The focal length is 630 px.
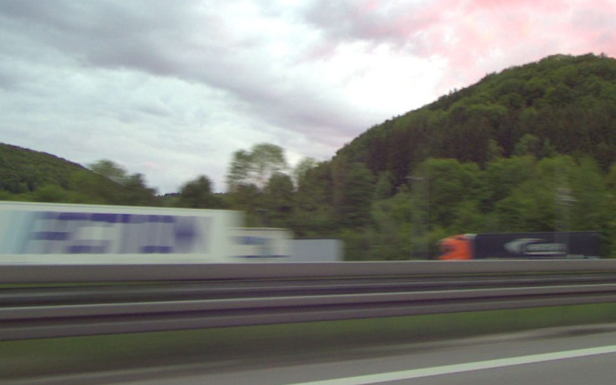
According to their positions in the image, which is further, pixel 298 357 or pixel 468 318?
pixel 468 318

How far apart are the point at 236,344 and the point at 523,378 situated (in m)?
3.38

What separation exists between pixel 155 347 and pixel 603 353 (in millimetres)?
5734

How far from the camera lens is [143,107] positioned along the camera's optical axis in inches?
1270

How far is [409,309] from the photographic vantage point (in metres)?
8.56

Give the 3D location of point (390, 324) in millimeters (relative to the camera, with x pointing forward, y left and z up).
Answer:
(9216, -1230, -1885)

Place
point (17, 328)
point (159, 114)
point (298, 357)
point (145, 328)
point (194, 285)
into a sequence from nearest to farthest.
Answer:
point (17, 328) → point (145, 328) → point (298, 357) → point (194, 285) → point (159, 114)

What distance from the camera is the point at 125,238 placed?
31.2 meters

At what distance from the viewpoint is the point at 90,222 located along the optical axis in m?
30.2

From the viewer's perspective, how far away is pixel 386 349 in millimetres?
7929

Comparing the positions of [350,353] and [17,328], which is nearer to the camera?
[17,328]

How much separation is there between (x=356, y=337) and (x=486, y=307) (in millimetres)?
2070

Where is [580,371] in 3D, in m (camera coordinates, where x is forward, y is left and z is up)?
(6.96, -3.06, -1.94)

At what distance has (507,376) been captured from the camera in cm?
659

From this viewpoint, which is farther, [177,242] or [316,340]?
[177,242]

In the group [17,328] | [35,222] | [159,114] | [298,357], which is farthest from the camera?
[159,114]

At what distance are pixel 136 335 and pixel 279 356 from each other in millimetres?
1709

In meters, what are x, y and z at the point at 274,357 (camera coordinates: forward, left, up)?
(7.41, 0.41, -1.91)

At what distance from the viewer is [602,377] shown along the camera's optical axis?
668cm

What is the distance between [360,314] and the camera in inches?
317

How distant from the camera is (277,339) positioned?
8.25m

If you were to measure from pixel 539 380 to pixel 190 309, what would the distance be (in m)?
3.82

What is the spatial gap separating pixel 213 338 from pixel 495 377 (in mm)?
3551
